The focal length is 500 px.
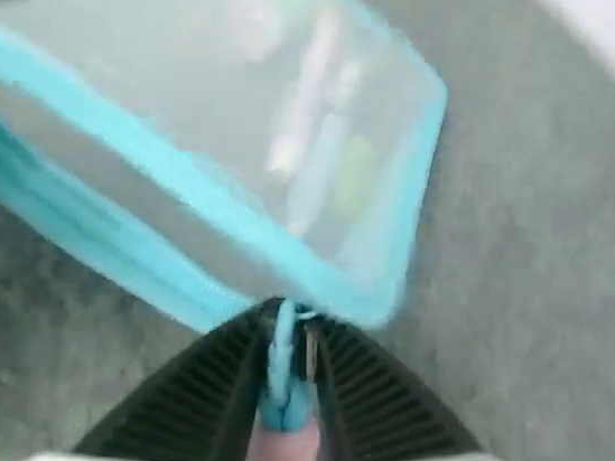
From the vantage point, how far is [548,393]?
243mm

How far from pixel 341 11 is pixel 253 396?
23.3cm

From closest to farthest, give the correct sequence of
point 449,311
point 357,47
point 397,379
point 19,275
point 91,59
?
1. point 397,379
2. point 19,275
3. point 91,59
4. point 449,311
5. point 357,47

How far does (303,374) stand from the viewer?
119mm

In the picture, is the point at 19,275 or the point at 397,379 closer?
the point at 397,379

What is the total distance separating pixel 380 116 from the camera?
26.1 cm

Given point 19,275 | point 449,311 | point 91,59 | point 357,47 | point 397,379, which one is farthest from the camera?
point 357,47

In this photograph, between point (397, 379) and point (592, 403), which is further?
point (592, 403)

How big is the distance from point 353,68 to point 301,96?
50mm

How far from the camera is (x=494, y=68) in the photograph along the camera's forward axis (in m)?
0.307

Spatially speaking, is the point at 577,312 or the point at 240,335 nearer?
the point at 240,335

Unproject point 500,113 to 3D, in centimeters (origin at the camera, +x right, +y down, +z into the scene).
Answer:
(11.4, -7.0, 29.6)

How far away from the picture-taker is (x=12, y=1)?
0.728 feet

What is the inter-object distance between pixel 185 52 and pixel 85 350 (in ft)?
0.416

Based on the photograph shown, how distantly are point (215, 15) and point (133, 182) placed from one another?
0.276 ft

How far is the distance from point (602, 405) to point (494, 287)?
0.262 feet

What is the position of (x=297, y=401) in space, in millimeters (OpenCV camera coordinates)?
(-2, 40, 119)

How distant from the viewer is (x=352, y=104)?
25.7 cm

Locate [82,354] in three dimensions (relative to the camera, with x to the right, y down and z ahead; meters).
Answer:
(-0.081, 0.045, 0.187)

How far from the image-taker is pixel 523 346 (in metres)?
0.247

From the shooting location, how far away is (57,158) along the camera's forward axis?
0.205 metres

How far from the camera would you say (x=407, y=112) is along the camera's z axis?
0.268 m
